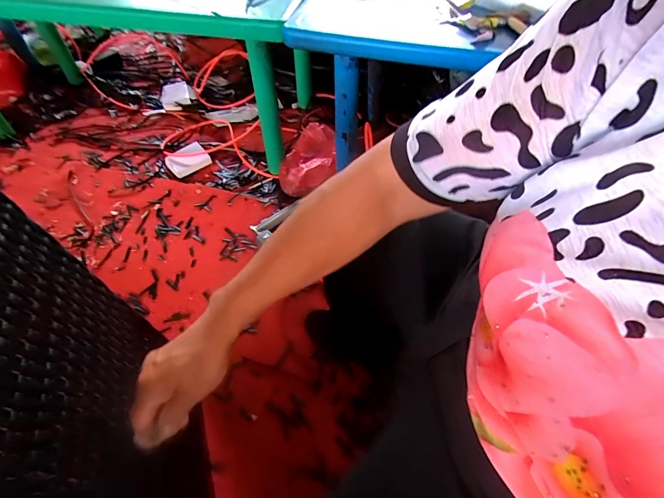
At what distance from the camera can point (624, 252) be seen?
17.5cm

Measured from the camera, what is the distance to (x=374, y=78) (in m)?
1.288

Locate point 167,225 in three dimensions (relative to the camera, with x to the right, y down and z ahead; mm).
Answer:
(-489, -69, 1066)

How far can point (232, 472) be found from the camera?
0.671 m

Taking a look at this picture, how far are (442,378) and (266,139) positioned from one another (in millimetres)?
1051

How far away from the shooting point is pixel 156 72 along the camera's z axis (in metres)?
1.656

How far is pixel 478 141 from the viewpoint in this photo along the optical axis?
0.237 metres

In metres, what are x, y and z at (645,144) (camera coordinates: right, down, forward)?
(0.142, -0.047, 0.162)

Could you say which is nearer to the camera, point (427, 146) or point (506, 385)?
point (506, 385)

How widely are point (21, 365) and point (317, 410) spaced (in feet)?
1.736

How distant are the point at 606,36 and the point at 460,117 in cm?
8.3

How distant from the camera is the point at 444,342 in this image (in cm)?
34.6

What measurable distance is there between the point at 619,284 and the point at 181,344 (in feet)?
1.009

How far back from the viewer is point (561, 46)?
193 millimetres

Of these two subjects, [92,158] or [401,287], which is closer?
[401,287]

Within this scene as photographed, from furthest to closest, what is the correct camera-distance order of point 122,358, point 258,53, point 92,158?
point 92,158 > point 258,53 > point 122,358

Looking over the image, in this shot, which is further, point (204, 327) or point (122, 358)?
point (122, 358)

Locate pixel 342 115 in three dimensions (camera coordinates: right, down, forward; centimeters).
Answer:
(2.7, -33.4, 90.2)

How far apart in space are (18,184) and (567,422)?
155.0 centimetres

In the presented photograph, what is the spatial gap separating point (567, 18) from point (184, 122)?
1459 millimetres

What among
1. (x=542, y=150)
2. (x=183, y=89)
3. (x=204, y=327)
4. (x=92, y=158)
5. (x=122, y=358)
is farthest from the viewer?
(x=183, y=89)

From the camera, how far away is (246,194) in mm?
1143

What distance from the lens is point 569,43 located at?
0.622ft
